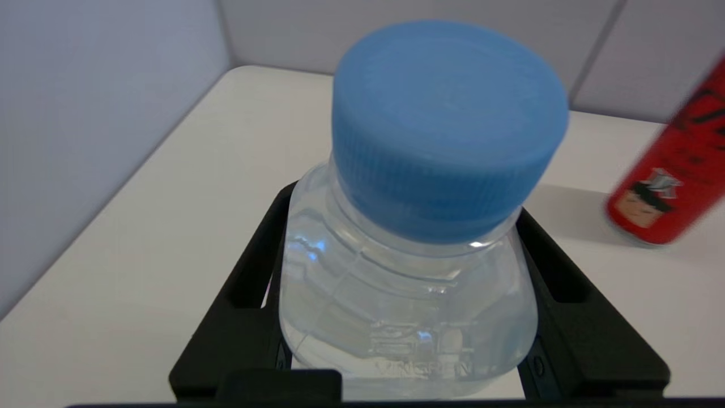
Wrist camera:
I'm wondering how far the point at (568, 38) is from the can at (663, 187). Around 18.3 centimetres, point to point.
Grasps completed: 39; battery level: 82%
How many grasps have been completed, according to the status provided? According to the status, 39 grasps have been completed.
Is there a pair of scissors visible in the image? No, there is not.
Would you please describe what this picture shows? A clear plastic bottle with a blue cap is positioned between the black jaws of a gripper above a pale table, with a red can to the right and grey panels behind.
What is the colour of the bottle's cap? The cap of the bottle is blue.
